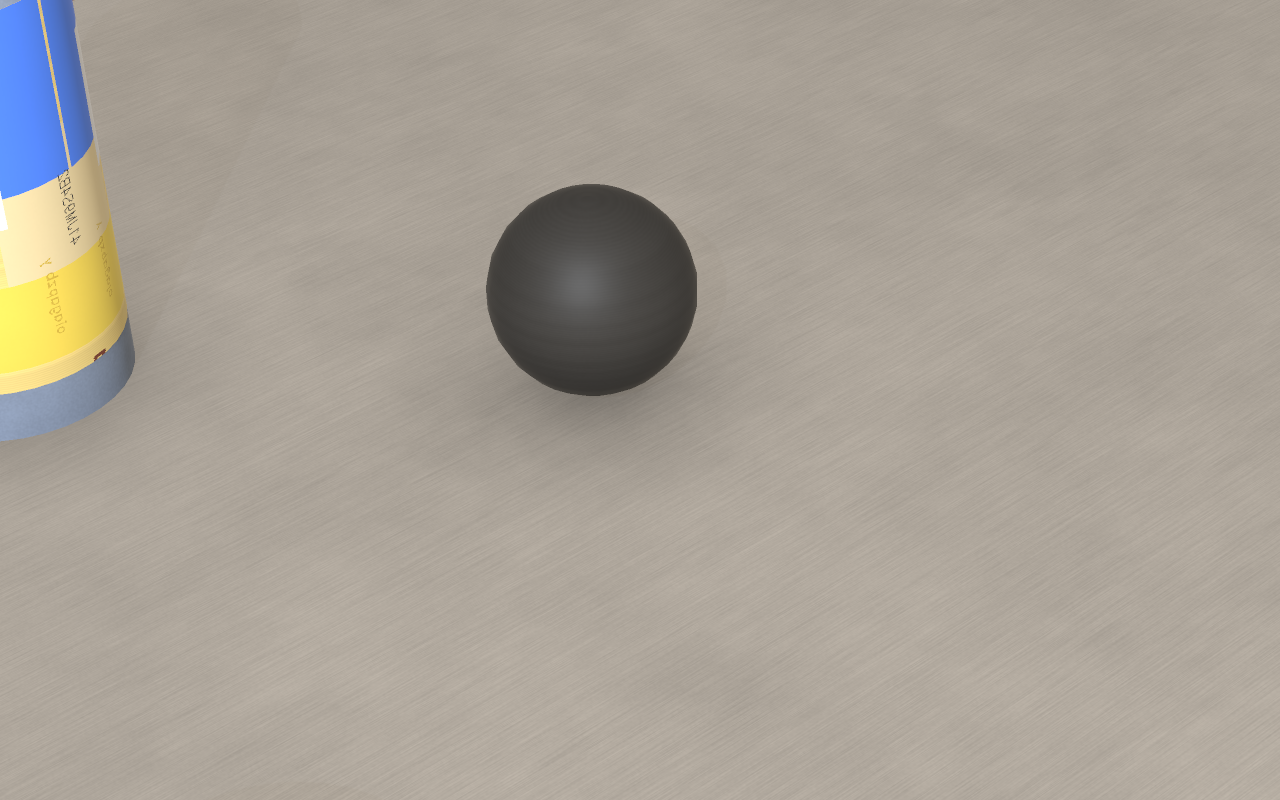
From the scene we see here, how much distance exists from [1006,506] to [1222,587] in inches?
2.32

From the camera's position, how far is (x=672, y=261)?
65.8 cm

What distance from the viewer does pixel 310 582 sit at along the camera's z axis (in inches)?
24.54

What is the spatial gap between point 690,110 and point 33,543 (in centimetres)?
27.6

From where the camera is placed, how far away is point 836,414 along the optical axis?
0.674 metres

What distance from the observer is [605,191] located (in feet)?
2.177

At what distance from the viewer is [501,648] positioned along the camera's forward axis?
60.1 cm

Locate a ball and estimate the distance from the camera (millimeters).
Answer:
[592, 290], 647 millimeters

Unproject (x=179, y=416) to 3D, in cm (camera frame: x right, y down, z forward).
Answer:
(-12.5, 0.4, 68.3)

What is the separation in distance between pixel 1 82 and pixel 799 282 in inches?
9.22

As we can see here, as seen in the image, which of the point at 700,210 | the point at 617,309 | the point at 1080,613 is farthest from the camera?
the point at 700,210

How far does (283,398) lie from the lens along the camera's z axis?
689mm

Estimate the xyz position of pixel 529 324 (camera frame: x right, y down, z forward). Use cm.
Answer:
(-2.9, -2.0, 65.4)

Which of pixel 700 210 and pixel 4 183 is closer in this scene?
pixel 4 183

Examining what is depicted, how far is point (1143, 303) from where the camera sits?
0.713 m

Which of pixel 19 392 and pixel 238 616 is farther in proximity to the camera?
pixel 19 392

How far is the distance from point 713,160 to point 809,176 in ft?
0.104

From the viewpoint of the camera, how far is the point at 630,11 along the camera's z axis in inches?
34.39
